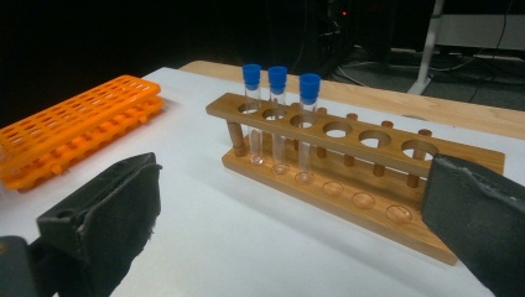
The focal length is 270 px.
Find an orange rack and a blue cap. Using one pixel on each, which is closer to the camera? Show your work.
Orange rack: at (57, 136), depth ≈ 35.6 cm
Blue cap: at (308, 79), depth ≈ 20.5 cm
Compare the depths: 20.5 < 35.6
Closer: blue cap
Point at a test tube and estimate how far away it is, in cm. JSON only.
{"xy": [250, 68], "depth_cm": 23.6}
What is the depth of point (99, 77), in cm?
104.9
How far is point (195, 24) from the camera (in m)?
1.476
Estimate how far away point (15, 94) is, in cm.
82.9
